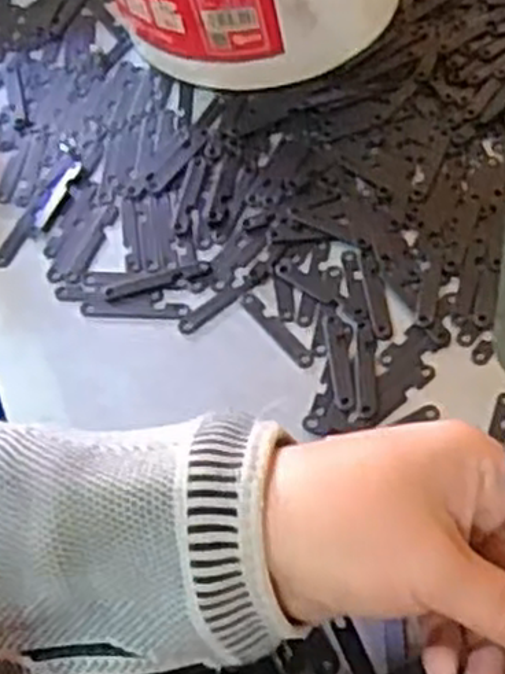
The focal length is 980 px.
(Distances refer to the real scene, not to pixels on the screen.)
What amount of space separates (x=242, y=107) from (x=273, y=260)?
115 mm

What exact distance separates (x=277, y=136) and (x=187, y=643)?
301mm

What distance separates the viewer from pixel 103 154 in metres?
0.54

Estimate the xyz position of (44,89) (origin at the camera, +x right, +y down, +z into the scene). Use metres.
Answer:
(-0.114, -0.137, 0.576)

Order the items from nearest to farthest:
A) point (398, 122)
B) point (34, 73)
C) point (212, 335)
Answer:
point (212, 335), point (398, 122), point (34, 73)

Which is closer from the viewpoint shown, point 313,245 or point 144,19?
point 313,245

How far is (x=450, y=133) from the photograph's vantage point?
512 mm

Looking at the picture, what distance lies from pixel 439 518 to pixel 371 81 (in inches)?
12.42

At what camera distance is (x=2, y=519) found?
1.014 ft

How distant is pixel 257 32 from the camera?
1.703ft

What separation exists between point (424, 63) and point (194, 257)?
0.570 feet

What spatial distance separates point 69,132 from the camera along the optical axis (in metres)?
0.55

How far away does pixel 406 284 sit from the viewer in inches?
18.08

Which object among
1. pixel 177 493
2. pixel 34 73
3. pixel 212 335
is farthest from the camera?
pixel 34 73

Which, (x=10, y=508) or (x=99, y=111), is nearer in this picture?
(x=10, y=508)

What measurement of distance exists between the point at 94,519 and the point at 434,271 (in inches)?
8.87

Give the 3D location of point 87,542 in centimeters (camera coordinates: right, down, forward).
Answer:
(-5.0, 6.3, 30.3)

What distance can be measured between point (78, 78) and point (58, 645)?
1.166 feet

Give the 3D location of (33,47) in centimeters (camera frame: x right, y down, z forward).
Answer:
(-12.5, -16.7, 60.1)

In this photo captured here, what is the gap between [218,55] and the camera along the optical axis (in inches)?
21.13

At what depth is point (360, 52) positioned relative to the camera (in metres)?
0.55

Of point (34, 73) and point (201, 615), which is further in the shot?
point (34, 73)

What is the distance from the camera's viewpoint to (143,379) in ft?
1.46
